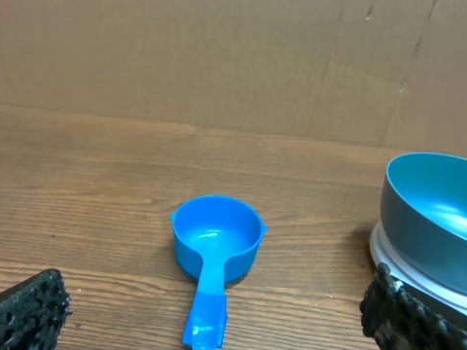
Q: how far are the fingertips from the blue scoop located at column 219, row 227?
25.4 cm from the fingertips.
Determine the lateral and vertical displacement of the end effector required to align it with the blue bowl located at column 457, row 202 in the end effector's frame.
It's 27.0 cm right and 11.3 cm down.
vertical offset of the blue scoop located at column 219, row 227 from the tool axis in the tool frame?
It's 13.3 cm down in the gripper's frame.
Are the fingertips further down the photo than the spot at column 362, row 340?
No.
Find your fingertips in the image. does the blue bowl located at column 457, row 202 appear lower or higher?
The blue bowl located at column 457, row 202 is higher in the image.
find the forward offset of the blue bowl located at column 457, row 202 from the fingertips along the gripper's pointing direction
About 23.8 cm.
